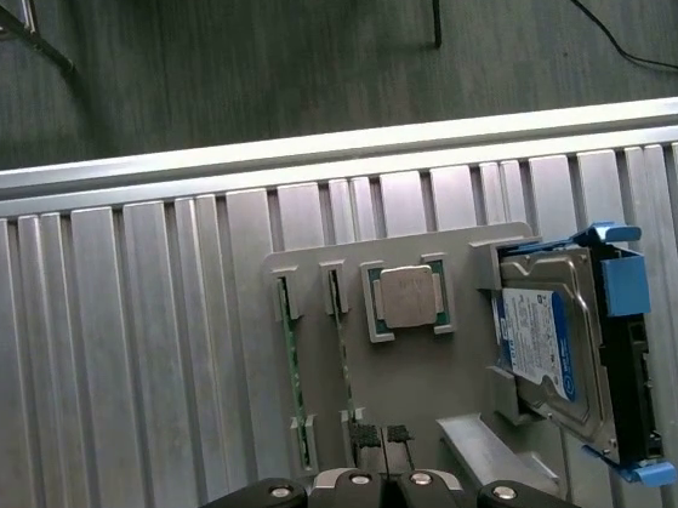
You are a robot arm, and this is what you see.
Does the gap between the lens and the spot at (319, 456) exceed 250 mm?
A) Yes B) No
A

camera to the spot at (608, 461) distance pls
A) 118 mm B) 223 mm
B

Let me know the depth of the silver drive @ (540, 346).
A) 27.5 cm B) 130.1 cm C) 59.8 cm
A

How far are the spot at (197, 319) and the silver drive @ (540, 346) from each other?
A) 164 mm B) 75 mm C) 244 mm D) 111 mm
C

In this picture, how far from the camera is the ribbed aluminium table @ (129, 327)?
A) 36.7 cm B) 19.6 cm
A

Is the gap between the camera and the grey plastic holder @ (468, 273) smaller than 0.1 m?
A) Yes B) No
B

